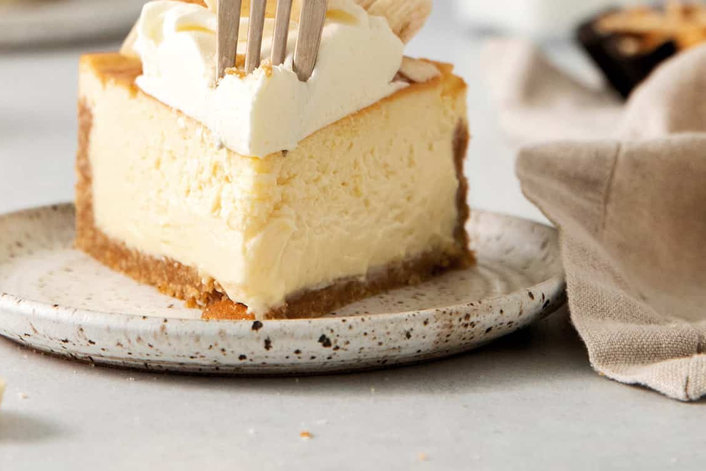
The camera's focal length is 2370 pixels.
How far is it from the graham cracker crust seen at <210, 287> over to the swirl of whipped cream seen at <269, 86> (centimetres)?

5.6

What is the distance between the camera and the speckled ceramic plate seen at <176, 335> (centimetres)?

52.4

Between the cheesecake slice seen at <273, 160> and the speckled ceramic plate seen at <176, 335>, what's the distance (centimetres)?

5.1

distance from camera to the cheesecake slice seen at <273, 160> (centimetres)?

55.3

